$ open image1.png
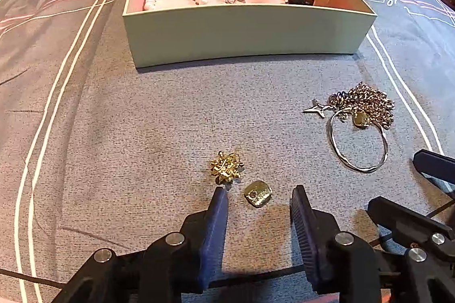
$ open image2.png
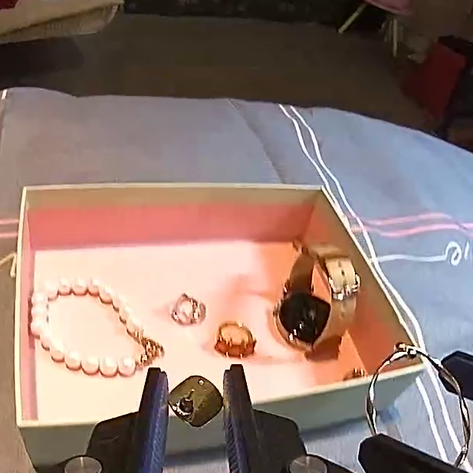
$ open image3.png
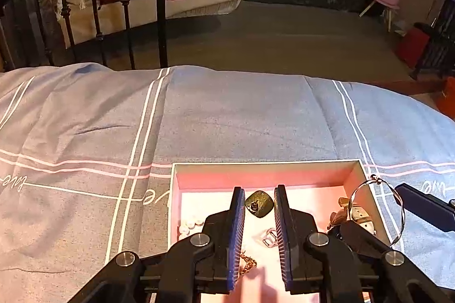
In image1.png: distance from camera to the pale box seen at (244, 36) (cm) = 17
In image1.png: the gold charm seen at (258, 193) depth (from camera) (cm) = 13
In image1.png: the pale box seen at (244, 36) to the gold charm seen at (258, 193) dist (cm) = 11
